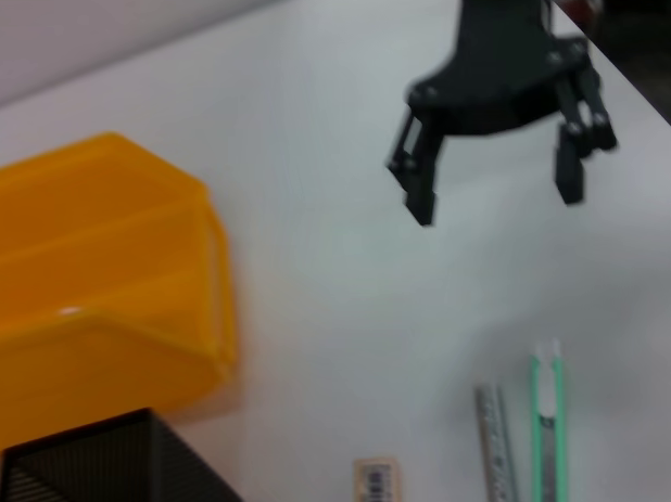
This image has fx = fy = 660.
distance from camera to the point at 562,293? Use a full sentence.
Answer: In this image, the depth of the point at 562,293 is roughly 40.2 centimetres.
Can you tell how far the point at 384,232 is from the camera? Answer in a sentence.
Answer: The distance between the camera and the point at 384,232 comes out to 47.2 centimetres.
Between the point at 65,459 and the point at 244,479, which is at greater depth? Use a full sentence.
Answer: Between the point at 244,479 and the point at 65,459, the one that lies farther from the camera is the point at 244,479.
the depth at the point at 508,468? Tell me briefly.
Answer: The point at 508,468 is at a depth of 33.6 centimetres.
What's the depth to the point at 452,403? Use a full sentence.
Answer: The z-distance from the camera to the point at 452,403 is 37.4 centimetres.
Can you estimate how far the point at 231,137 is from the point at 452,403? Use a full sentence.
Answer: As the crow flies, the point at 452,403 to the point at 231,137 is 32.9 centimetres.
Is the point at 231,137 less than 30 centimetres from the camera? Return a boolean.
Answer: false
